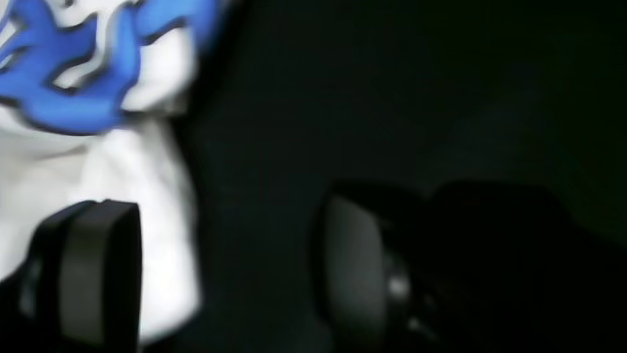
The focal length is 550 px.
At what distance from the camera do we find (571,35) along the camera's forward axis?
0.495 feet

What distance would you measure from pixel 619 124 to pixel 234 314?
0.117 m

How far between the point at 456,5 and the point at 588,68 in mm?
41

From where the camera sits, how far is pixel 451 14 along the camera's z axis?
17.0 cm

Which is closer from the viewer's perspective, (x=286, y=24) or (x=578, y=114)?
(x=578, y=114)

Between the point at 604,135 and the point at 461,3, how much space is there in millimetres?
55

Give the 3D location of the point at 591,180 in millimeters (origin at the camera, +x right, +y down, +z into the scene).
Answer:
(62, 2, 137)

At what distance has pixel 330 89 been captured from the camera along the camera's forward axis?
18.5 centimetres

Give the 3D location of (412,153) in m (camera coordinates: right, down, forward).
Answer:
(0.027, -0.006, 0.163)

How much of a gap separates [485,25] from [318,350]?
101 mm

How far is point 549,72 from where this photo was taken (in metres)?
0.151

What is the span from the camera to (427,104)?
165mm

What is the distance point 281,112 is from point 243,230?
0.042m

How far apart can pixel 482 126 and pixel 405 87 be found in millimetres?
26

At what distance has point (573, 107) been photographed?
0.146m

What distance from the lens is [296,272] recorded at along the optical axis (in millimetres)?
171

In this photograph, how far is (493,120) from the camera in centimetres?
15.5

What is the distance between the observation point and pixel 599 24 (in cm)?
14.8

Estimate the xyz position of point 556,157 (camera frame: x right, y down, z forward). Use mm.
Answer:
(57, -4, 143)
